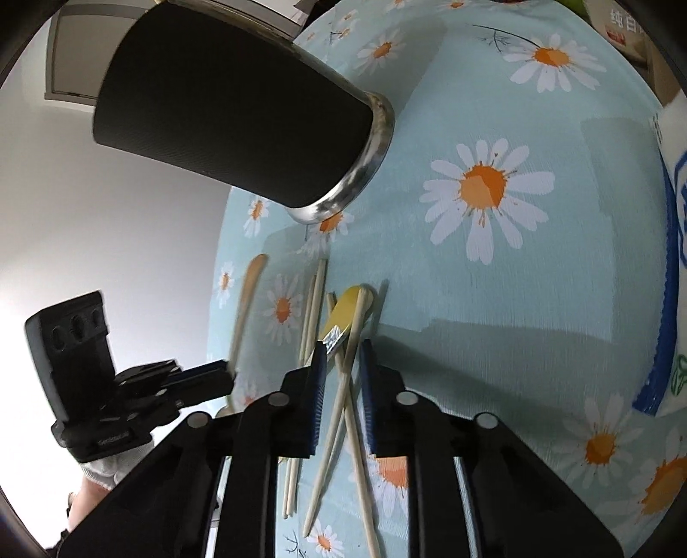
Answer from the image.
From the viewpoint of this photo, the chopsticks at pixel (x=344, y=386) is 13.1cm away.
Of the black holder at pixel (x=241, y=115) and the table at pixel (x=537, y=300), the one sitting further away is the black holder.
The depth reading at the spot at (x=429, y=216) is 11.6cm.
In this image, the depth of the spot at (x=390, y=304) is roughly 12.5cm.
